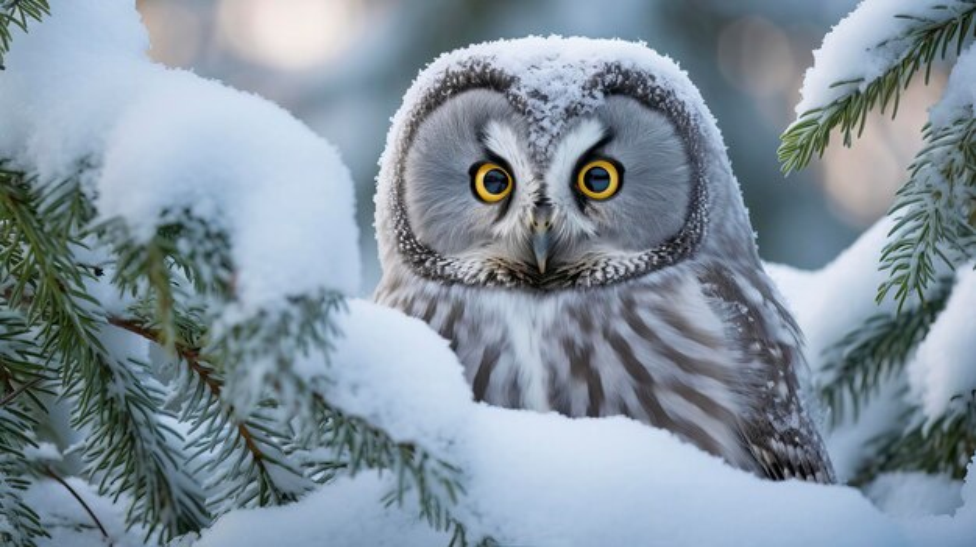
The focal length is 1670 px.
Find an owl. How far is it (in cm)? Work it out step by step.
Location: (590, 247)
Edges: (418, 78), (833, 480)
Size in pixels = √((833 - 418)² + (480 - 78)²) = 578 px
Physical size ≈ 23.0 cm
Depth = focal length × physical size / size in pixels = 1670 × 23.0 / 578 = 66.5 cm
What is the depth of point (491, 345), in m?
0.640
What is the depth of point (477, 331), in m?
0.651
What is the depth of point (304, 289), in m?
0.437
